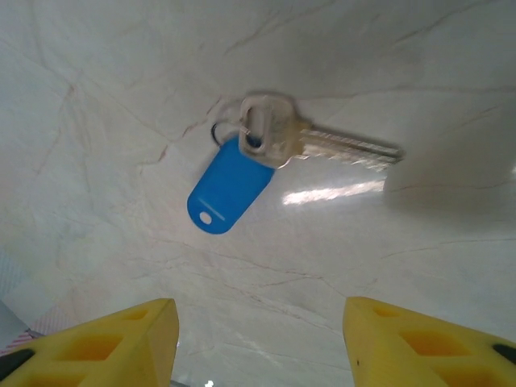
> Along the camera axes (x right, y up, z backward), how far is the key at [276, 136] from the camera in each direction? Give signed values in centimeters.
(0.8, 1.9, -10.5)
> position of the blue tag wrt camera, x right, y up, z backward, units centimeters?
(-0.8, 0.5, -12.0)
